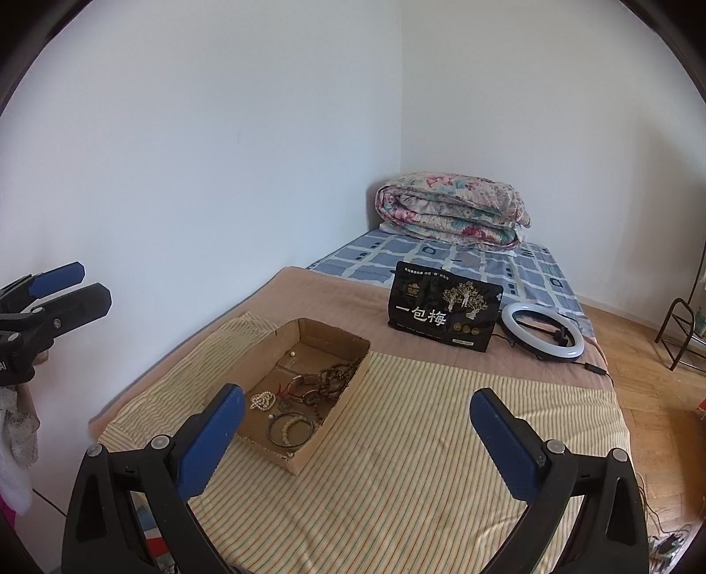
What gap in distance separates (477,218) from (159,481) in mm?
1300

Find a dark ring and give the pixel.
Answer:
(292, 428)

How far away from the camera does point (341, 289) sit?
0.76 metres

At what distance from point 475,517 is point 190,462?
357 mm

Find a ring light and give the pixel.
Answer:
[542, 331]

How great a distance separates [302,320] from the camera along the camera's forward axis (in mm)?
525

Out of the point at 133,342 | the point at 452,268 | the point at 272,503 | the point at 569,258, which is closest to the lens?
the point at 272,503

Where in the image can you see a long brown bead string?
(335,375)

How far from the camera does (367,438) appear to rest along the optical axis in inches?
14.51

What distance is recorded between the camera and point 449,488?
0.952 ft

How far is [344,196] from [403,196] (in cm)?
30.4

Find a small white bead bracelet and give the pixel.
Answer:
(262,401)

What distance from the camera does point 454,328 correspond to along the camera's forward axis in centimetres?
54.3

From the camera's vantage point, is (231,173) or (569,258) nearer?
(231,173)

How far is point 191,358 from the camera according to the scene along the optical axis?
49.3 cm

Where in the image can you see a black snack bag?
[443, 318]

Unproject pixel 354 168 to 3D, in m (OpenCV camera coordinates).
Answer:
(-0.003, -0.602, 1.075)

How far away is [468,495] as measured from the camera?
0.28m

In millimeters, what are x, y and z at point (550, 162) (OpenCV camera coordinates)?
(1151, -853, 1122)

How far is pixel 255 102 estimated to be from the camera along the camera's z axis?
518mm

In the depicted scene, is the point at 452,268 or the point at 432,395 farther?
the point at 452,268

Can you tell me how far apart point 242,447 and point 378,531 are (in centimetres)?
23.0
